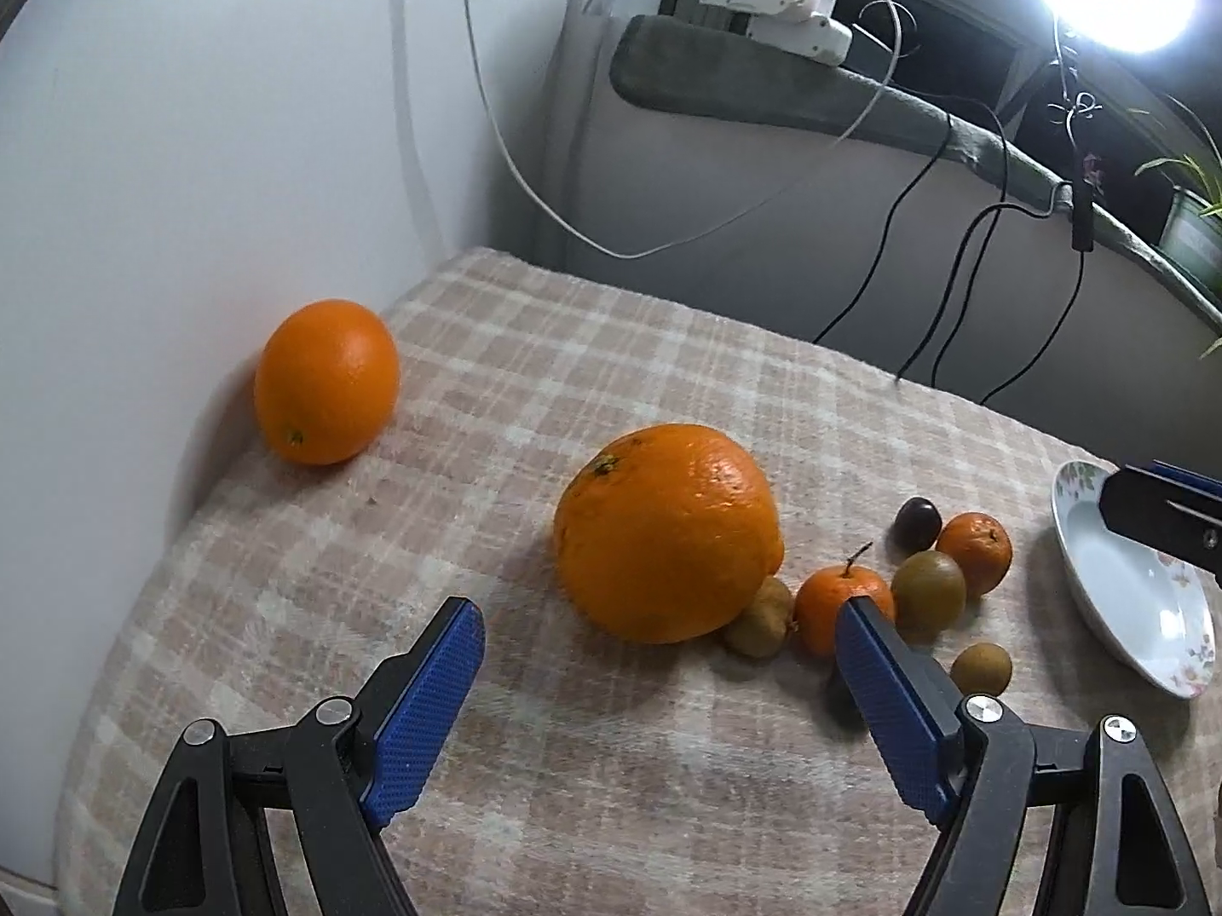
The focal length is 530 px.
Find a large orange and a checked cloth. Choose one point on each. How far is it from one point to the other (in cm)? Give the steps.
Large orange: at (666, 532), depth ≈ 13.9 cm
Checked cloth: at (585, 748), depth ≈ 13.8 cm
Difference in the image plane ≈ 7.0 cm
Depth difference = 13.9 − 13.8 = 0.1 cm
Total distance = √(difference in the image plane² + depth difference²) = √(7.0² + 0.1²) = 7.0 cm
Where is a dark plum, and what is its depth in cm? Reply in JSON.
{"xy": [918, 522], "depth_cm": 21.9}
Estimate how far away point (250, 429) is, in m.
0.19
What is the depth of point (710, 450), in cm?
15.8
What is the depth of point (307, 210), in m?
0.18
